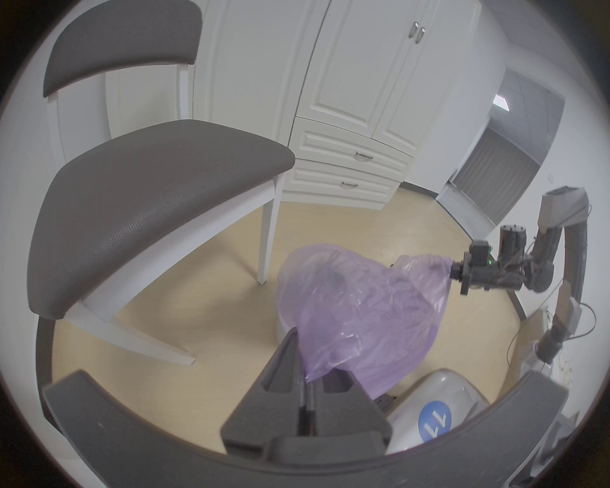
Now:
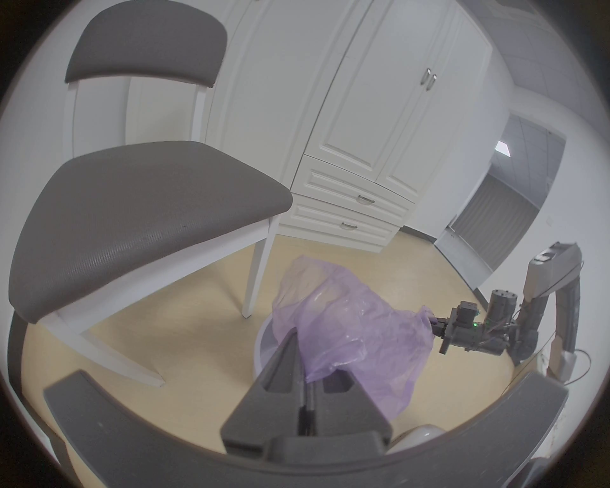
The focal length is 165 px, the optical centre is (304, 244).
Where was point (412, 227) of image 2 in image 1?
[412, 183]
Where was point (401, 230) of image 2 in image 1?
[402, 185]
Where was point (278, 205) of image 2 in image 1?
[282, 163]
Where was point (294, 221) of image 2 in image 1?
[295, 185]
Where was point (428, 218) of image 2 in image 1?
[428, 172]
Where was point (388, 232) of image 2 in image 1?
[389, 188]
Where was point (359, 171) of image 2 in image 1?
[354, 127]
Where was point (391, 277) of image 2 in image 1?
[396, 232]
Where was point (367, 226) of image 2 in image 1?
[367, 183]
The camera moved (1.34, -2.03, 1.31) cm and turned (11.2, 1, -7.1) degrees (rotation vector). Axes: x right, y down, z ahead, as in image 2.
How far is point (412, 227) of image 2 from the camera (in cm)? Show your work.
Same point in image 1: (412, 183)
Lens distortion: too large to triangulate
Estimated depth: about 185.5 cm
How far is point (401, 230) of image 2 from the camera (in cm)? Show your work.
Same point in image 1: (402, 185)
Lens distortion: too large to triangulate
Estimated depth: about 185.1 cm
